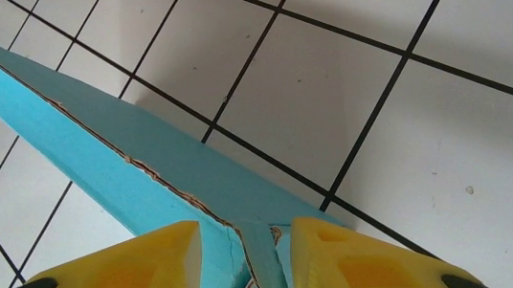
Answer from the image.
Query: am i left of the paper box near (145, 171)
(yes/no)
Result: No.
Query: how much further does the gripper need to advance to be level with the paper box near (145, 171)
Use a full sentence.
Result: Measured along the approach axis, the fingertips are short of the paper box near (145, 171) by 22 millimeters.
